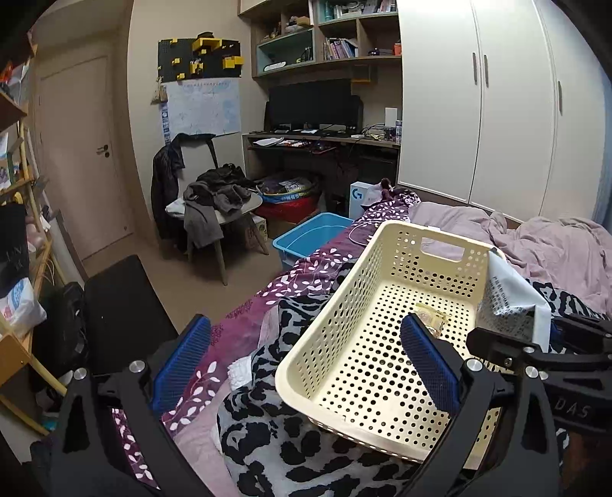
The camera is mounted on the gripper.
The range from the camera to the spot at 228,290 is 1386 mm.
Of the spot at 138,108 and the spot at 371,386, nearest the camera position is the spot at 371,386.
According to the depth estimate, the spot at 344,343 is 264 mm from the camera.
